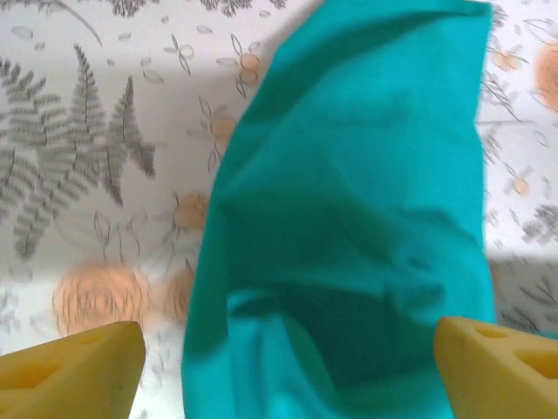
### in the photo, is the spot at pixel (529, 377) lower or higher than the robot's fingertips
lower

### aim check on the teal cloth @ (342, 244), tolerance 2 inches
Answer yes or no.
yes

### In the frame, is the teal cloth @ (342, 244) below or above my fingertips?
above

